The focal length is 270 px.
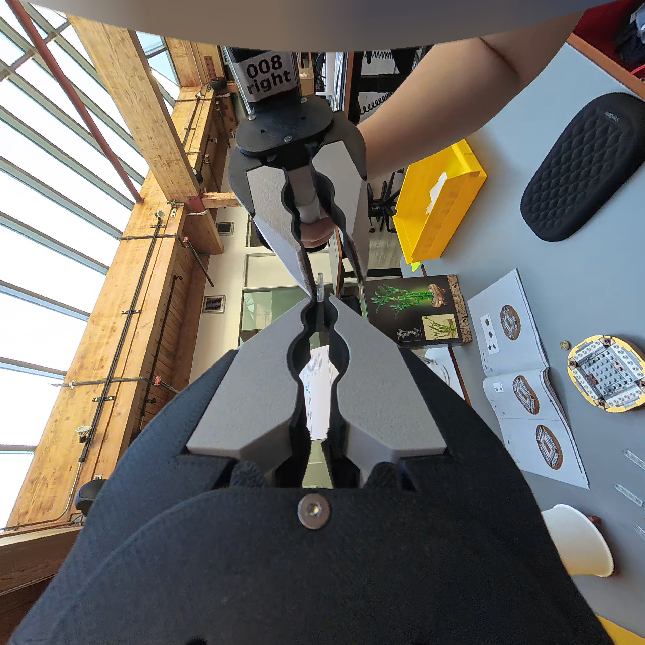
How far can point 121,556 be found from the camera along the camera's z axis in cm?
4.5

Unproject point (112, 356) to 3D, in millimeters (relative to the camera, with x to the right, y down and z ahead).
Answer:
(-2611, 420, 3367)

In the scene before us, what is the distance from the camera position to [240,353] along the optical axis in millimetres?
94

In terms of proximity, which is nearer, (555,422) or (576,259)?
(576,259)

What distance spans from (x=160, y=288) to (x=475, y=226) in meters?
4.24

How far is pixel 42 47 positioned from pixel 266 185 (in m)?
5.28

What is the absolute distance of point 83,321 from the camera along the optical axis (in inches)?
145.50

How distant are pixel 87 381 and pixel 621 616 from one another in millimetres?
4290

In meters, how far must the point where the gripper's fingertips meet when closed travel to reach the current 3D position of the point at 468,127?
0.30

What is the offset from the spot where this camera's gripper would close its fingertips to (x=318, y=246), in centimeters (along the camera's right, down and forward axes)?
(-0.3, -5.9, 10.7)

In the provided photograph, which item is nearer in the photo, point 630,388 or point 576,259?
point 630,388

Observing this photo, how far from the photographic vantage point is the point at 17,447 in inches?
108.57

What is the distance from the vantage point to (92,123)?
3.73 meters

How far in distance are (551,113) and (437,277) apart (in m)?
0.38

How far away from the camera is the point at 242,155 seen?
19.2 centimetres

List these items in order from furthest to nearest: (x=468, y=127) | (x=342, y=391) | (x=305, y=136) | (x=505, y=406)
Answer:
(x=505, y=406)
(x=468, y=127)
(x=305, y=136)
(x=342, y=391)

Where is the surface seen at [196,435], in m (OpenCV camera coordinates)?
(-0.032, 0.028, 0.068)

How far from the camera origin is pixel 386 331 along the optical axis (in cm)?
69.8

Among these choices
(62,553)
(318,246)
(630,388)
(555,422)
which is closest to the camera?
(318,246)

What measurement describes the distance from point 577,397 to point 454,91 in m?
0.47

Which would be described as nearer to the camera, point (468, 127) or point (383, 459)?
point (383, 459)

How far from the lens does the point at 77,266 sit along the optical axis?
382.0cm

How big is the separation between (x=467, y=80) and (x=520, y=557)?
1.236 feet

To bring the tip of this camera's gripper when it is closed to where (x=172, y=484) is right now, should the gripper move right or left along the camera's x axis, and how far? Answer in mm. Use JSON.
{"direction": "left", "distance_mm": 31}

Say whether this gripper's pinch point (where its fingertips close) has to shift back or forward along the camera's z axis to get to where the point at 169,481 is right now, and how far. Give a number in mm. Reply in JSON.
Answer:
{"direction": "back", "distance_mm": 94}

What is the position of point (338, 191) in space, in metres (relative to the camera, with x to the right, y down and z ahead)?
(0.010, -0.079, 0.163)

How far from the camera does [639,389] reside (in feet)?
1.10
